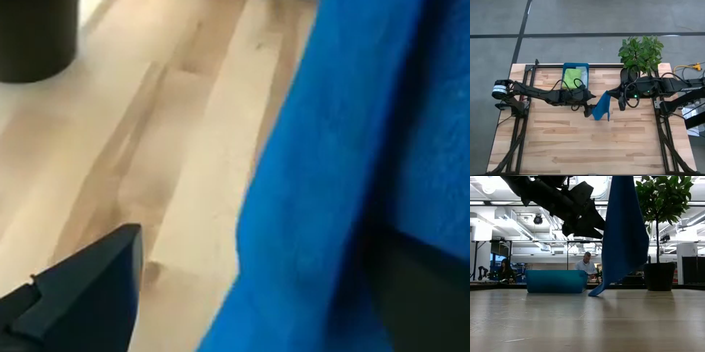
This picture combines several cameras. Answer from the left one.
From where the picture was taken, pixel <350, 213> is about 4 inches away.
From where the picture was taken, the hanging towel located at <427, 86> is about 4 inches away.
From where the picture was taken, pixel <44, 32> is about 13 inches away.
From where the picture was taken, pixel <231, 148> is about 13 inches away.
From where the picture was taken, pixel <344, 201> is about 4 inches away.
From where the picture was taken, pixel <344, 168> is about 4 inches away.
